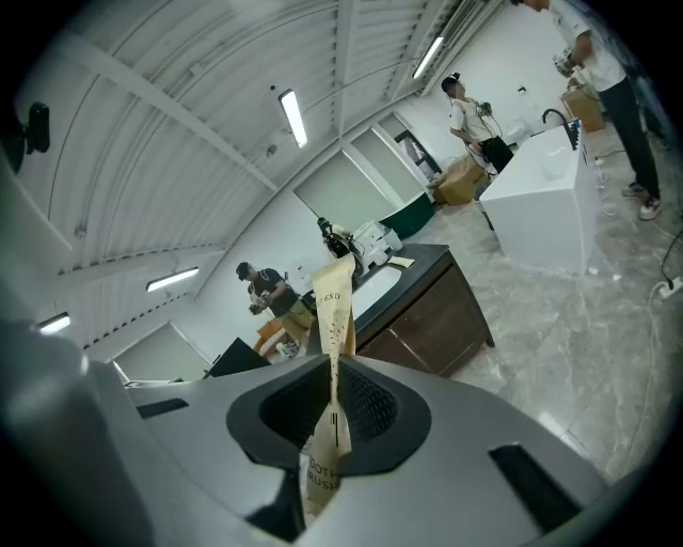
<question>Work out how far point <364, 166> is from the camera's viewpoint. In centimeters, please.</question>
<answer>337.8</answer>
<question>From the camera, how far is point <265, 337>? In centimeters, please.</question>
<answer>361.2</answer>
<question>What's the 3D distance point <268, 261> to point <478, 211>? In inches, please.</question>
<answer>162.2</answer>
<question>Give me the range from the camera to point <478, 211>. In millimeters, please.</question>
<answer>1832</answer>
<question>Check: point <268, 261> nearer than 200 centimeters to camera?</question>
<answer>No.</answer>
